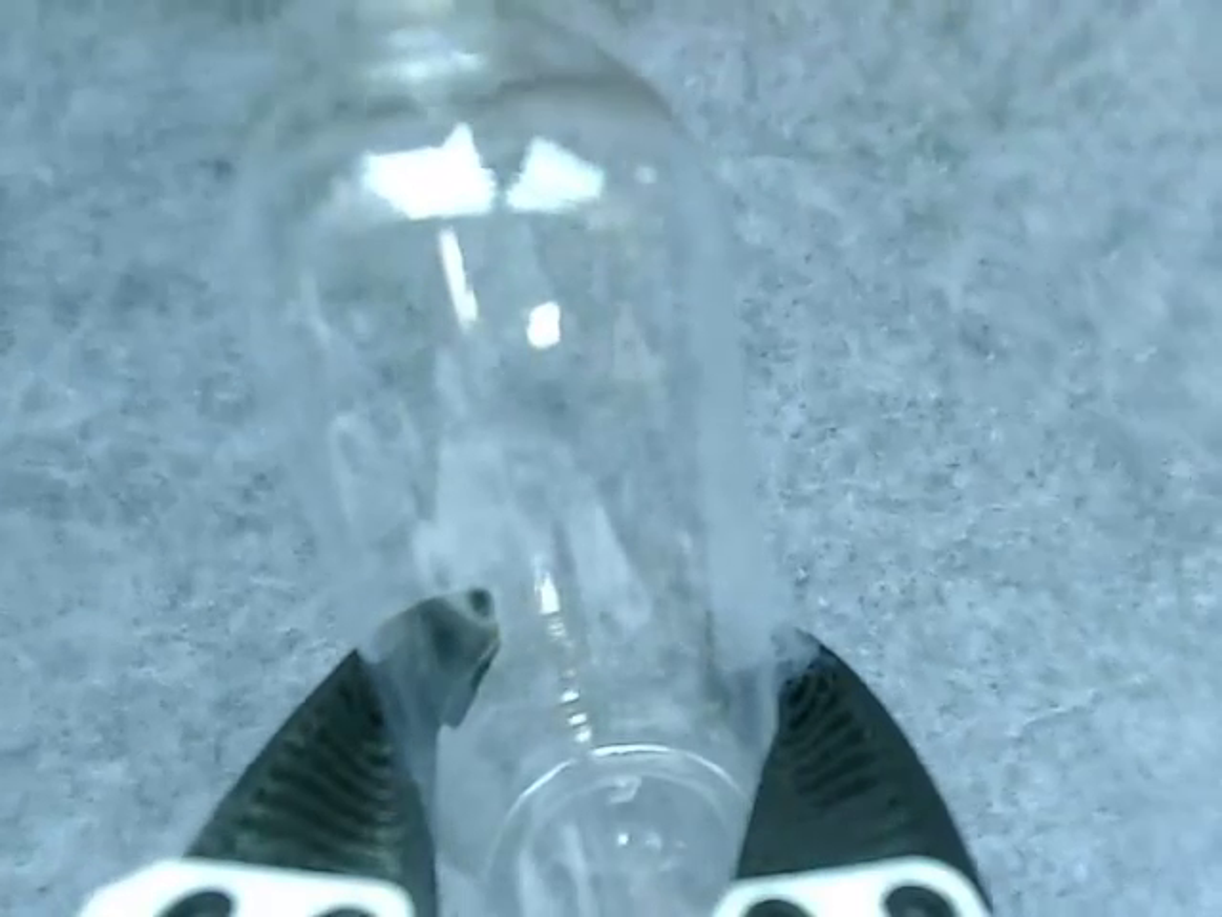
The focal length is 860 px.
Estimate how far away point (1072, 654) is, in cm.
17.0
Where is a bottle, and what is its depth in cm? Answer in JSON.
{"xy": [482, 234], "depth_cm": 14.3}
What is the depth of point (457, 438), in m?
0.146
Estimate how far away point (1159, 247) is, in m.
0.164
